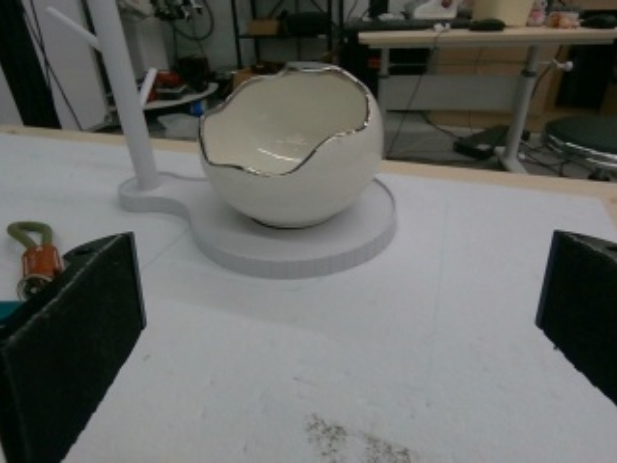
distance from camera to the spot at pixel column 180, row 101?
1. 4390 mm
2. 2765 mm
2.
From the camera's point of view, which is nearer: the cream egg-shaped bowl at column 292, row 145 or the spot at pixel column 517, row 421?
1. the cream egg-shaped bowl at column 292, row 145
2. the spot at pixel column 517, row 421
2.
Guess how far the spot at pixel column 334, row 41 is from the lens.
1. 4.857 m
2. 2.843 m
2.
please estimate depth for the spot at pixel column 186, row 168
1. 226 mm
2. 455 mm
2.
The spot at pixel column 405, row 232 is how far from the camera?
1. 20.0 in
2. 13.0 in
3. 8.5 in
2.
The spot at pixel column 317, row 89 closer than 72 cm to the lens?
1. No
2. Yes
2.
